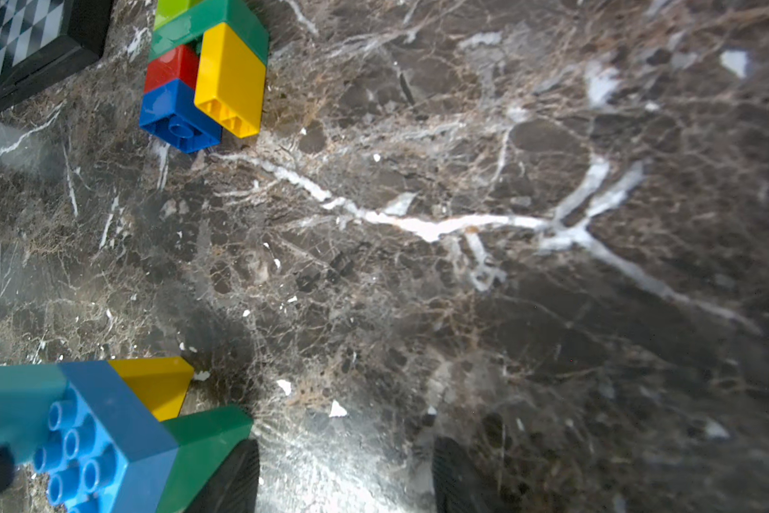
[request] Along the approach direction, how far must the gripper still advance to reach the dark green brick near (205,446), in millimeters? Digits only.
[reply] 24
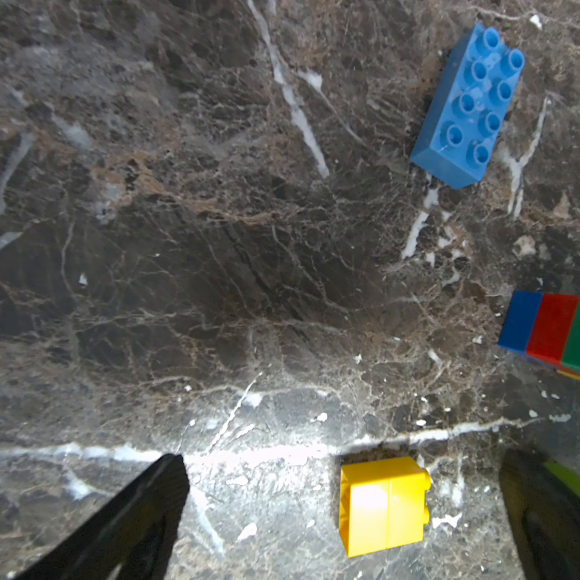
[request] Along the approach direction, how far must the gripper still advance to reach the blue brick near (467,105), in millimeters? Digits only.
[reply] 108
